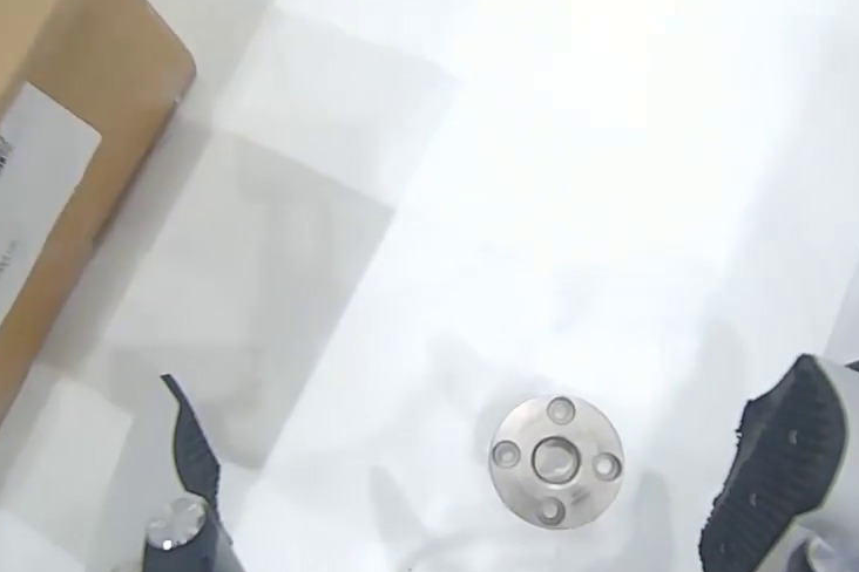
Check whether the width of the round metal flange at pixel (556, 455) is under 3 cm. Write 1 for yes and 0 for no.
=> 0
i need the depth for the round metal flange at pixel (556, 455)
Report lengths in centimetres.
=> About 24 cm
